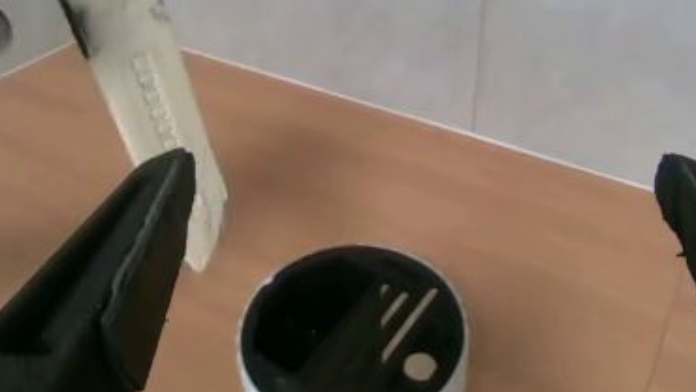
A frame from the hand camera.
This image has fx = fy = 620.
depth at the spot at (681, 338) (inches):
25.0
which nearer the spot at (288, 304) vs the spot at (332, 65):
spot at (288, 304)
3D dist the spot at (288, 304) to the spot at (343, 161) (inches):
18.9
distance the spot at (237, 63) to the spot at (187, 0) (inches):
5.2
